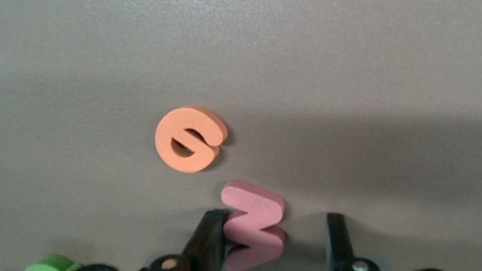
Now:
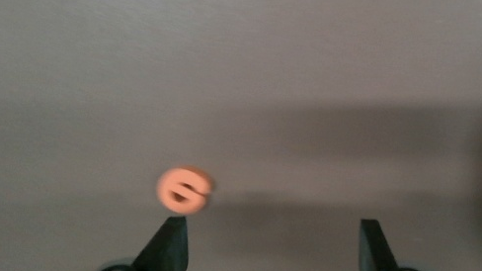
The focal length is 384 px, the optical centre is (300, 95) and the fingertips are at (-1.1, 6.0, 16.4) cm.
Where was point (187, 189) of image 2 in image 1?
[192, 136]
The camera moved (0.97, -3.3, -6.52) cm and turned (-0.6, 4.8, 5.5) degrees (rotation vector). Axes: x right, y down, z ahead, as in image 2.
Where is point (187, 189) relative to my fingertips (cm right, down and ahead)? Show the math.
In image 1: (192, 136)
Lens distortion: small
With the camera's turn undone = (192, 136) rotated by (0.6, -4.8, -5.5) degrees = (161, 145)
Shift in y = 145 - 189 = -44 px
Pixels from centre = 145 - 95 = 50 px
Depth = (focal length * move down - pixels from centre * move ahead) / shift = (384 * (-3.3) - 50 * (-6.52)) / (-44) = (-1267.2 - (-326)) / (-44) = -941.2 / (-44) = 21.4 cm
Right of the camera = (x - centre x) * depth / focal length = (187 - 300) * 21.4 / 384 = -6.3 cm
Down from the camera = (y - centre y) * depth / focal length = (189 - 95) * 21.4 / 384 = 5.2 cm
Offset = (right, down, depth) - fingertips = (-6.3, 5.2, 21.4) - (-1.1, 6.0, 16.4) = (-5.2, -0.8, 5.0) cm
Between the fingers? no
